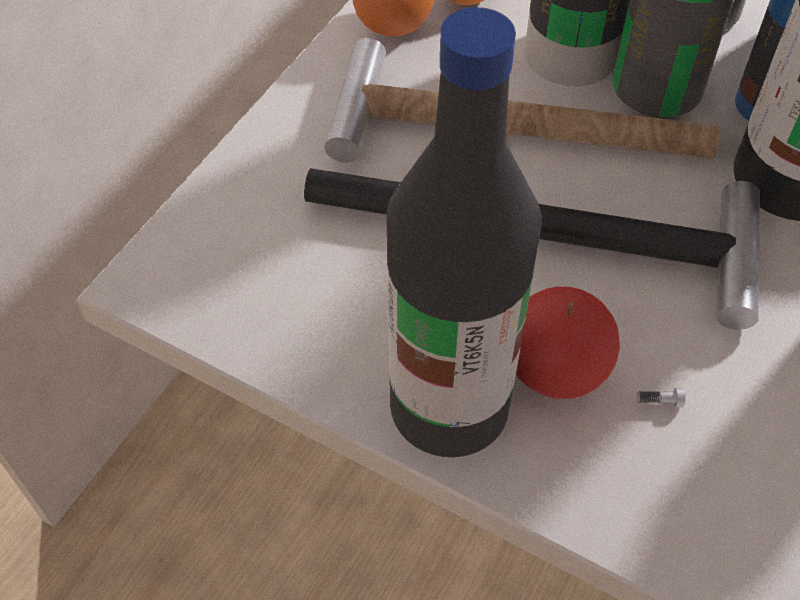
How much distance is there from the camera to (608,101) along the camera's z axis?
2.660ft

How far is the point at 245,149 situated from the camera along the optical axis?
782 millimetres

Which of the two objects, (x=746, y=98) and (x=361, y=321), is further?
(x=746, y=98)

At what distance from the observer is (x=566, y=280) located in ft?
2.332

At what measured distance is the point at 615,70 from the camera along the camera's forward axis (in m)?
0.803

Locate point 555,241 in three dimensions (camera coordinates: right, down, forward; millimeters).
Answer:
(109, -41, 720)

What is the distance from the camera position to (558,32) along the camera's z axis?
2.567ft

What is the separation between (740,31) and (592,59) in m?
0.151

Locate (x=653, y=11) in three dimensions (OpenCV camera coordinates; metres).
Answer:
(0.178, -0.203, 0.723)

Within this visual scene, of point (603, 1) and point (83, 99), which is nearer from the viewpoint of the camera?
point (603, 1)

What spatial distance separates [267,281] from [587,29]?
0.307 meters

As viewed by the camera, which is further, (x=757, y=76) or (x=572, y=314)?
(x=757, y=76)

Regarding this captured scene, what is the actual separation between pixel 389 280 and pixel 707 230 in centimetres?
28.2

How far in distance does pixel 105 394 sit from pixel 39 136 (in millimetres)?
421

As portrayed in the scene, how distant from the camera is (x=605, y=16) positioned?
76.6 cm

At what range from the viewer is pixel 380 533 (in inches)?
52.13

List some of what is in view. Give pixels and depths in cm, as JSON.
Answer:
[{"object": "bottle", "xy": [461, 252], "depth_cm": 47.4}]

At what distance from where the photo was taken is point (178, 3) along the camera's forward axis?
3.622 feet
